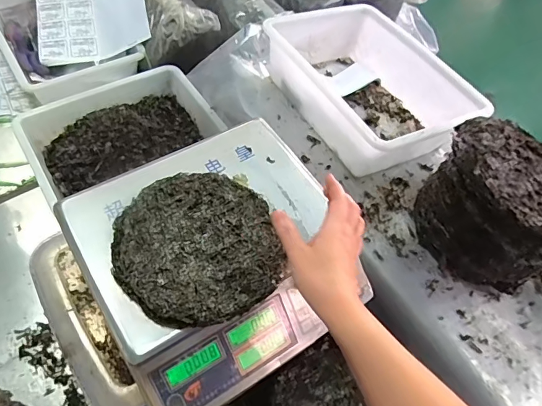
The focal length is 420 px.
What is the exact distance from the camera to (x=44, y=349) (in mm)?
663

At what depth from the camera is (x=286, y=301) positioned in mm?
539

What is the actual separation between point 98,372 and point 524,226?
21.80 inches

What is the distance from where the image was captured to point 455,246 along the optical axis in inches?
25.33

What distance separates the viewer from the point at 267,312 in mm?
531

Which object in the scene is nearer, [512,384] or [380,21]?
[512,384]

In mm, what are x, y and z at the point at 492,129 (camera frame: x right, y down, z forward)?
(312, -105, 620)

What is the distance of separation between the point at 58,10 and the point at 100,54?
18.6cm

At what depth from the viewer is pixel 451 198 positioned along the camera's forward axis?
0.624 metres

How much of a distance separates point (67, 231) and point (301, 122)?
0.472 meters

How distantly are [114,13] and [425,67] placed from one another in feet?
2.383

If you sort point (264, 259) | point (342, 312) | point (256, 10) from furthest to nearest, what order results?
point (256, 10) → point (264, 259) → point (342, 312)

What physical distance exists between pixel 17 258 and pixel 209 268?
0.474 metres

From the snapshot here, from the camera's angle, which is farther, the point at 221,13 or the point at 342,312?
the point at 221,13

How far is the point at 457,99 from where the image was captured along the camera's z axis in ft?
2.652

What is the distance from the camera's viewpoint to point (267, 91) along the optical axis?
0.844m

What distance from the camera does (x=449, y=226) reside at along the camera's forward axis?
0.640 m

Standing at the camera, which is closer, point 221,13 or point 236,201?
point 236,201

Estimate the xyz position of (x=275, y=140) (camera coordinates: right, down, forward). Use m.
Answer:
(0.005, -0.095, 0.633)

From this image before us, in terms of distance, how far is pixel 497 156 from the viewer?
1.927 ft

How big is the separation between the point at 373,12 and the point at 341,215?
63.4 centimetres

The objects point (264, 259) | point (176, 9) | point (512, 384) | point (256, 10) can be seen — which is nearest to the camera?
point (264, 259)

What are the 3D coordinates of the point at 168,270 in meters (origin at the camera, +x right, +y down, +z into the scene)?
(-0.118, 0.078, 0.469)
